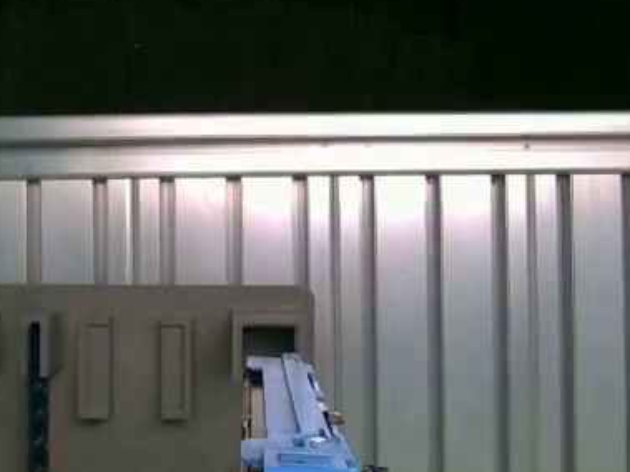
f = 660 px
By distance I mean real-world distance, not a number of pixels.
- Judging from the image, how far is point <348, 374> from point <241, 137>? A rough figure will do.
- 15 cm.
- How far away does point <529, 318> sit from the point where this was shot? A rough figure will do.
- 41 cm.
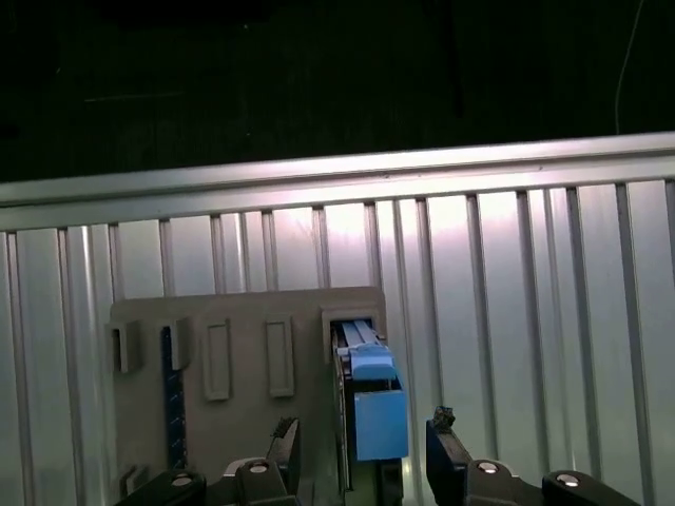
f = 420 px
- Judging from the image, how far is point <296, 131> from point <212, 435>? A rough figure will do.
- 91 cm.
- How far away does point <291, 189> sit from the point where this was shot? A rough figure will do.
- 32 cm.
